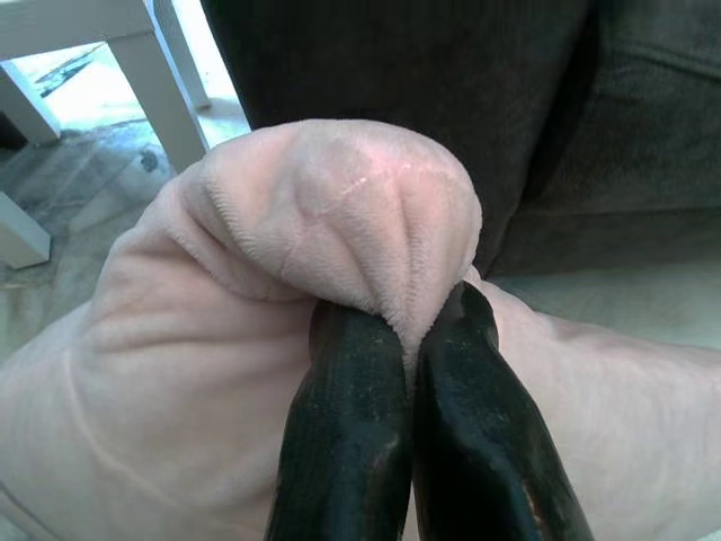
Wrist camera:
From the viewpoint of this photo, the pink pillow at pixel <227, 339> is 111 millimetres away.
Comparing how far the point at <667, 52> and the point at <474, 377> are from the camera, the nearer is the point at <474, 377>.
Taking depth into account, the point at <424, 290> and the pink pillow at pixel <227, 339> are 61 millimetres apart.
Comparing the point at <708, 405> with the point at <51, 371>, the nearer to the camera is the point at <51, 371>.
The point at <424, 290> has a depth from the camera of 71 millimetres.
